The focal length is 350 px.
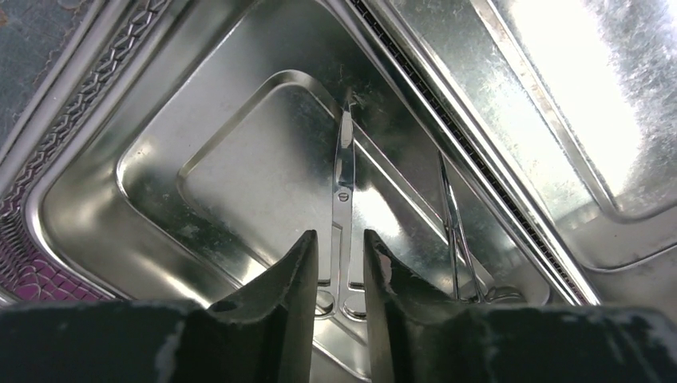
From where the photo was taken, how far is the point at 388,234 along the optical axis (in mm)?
195

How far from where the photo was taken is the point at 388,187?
182mm

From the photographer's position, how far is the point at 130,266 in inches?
7.02

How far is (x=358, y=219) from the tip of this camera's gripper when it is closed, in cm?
4.3

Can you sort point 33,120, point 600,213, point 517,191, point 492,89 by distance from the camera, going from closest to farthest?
point 33,120
point 517,191
point 492,89
point 600,213

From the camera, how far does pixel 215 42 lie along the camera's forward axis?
5.95 inches

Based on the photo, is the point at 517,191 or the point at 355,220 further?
the point at 355,220

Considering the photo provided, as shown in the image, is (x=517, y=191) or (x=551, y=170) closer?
(x=517, y=191)

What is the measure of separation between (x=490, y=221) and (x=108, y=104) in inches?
7.13

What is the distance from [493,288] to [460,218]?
2.12 inches

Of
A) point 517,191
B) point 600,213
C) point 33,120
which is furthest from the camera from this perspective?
point 600,213

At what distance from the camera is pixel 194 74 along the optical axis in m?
0.159

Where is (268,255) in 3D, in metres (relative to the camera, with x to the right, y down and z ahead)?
(-0.045, 0.038, 0.206)

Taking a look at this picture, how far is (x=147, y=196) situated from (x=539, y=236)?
19.6 centimetres

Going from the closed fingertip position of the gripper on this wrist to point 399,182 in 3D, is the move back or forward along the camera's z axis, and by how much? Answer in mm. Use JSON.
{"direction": "forward", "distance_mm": 31}

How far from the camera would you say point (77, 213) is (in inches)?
6.36

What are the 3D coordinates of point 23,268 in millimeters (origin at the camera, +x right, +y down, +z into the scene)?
(-142, 34, 152)

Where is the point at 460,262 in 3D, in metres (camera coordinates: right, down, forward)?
(0.067, 0.040, 0.199)

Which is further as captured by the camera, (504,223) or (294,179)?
(294,179)

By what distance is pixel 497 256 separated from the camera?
0.646 ft

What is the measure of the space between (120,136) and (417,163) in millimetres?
148

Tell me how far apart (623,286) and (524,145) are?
101 mm

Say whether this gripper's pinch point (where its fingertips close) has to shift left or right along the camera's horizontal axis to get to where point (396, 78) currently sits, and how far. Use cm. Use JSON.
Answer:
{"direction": "right", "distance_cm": 1.9}

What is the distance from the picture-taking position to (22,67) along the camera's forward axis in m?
0.162

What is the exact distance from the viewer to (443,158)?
172mm

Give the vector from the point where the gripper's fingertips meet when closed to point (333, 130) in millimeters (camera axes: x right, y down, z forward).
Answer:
(-3, -49, 20)
